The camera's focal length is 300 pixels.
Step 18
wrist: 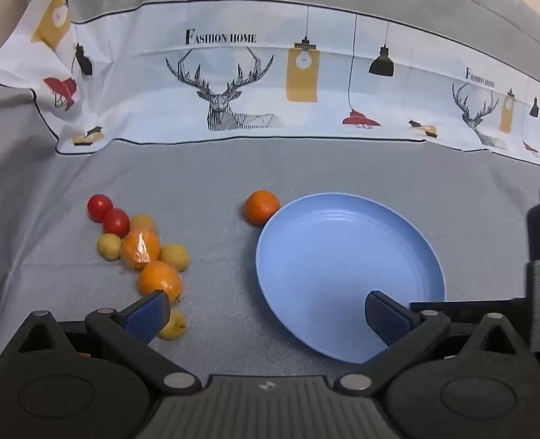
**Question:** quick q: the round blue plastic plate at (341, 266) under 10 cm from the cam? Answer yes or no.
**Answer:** no

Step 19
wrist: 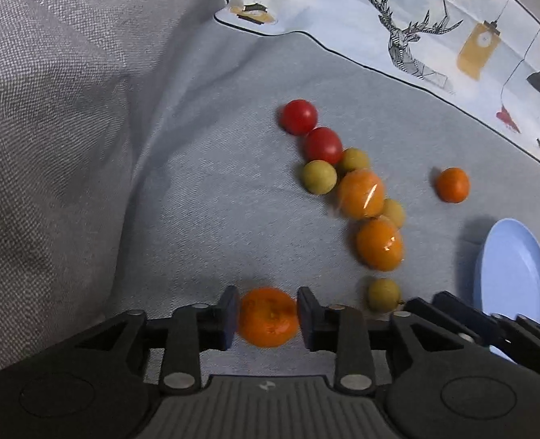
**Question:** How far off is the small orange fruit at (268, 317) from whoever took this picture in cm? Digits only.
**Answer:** 14.5

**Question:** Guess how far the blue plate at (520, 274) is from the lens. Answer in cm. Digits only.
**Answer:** 28.6

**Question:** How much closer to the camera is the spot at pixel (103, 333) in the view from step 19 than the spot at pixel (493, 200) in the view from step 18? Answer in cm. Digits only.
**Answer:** 35.2

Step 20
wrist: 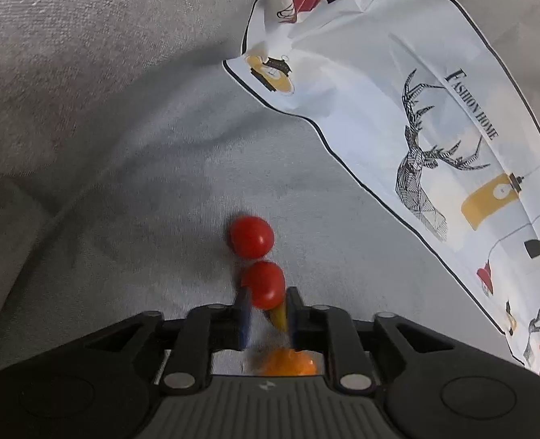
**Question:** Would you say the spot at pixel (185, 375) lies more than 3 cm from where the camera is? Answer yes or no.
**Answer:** yes

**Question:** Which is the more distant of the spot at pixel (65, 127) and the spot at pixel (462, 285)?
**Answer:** spot at pixel (462, 285)

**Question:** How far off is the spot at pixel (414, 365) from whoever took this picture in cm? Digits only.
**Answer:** 6.2

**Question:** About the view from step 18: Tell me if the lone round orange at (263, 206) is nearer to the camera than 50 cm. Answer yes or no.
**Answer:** yes

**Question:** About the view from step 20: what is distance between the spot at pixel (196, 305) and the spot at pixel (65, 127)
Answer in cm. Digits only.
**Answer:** 14.3

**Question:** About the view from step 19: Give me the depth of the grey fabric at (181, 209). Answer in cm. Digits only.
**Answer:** 21.1

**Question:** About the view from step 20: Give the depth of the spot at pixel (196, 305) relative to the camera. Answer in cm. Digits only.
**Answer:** 19.6

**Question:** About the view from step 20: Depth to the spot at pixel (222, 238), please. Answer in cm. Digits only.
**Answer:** 21.9

